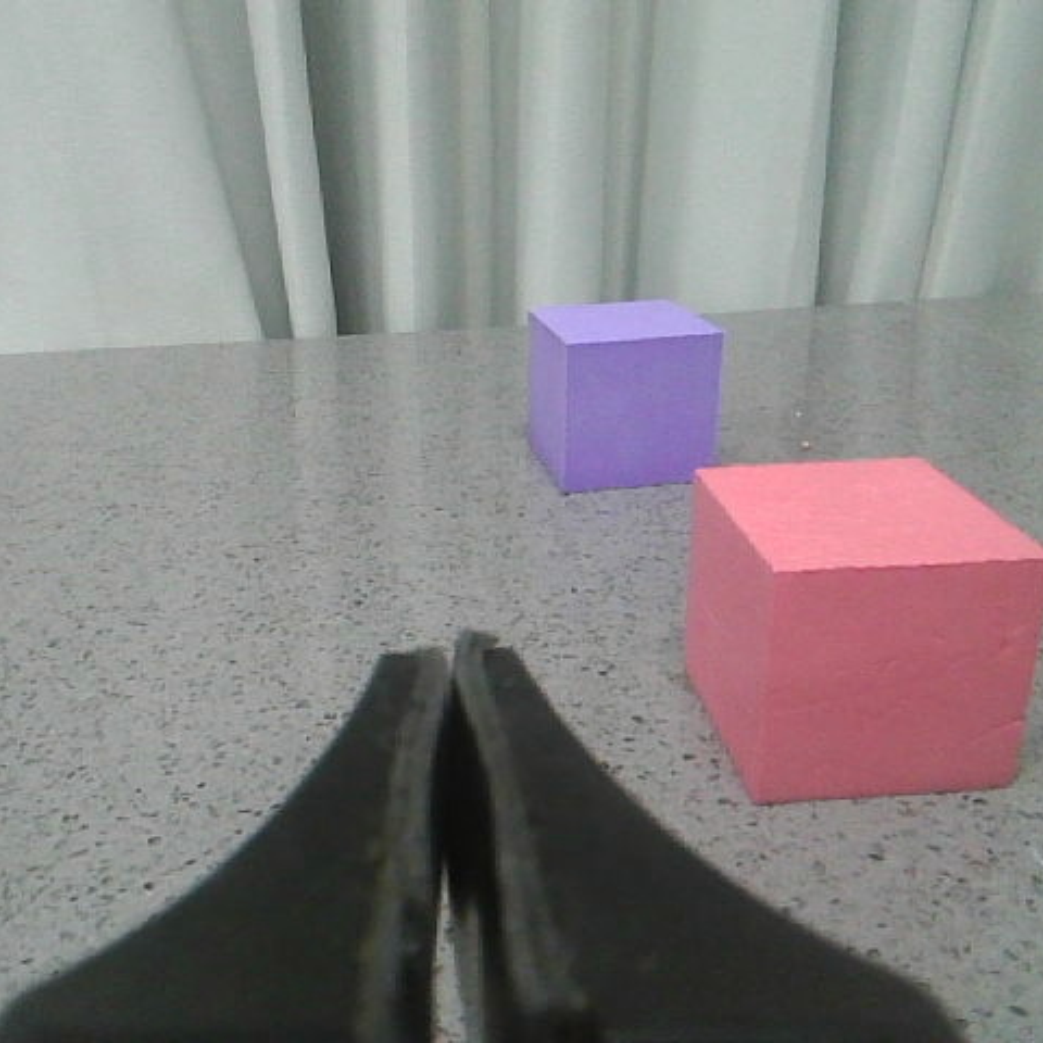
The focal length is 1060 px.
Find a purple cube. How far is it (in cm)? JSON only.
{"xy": [622, 392], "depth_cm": 39.8}
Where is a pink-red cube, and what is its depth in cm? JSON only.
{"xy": [861, 626], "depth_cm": 22.6}
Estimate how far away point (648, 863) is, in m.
0.07
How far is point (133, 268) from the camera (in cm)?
62.3
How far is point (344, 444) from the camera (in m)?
0.47
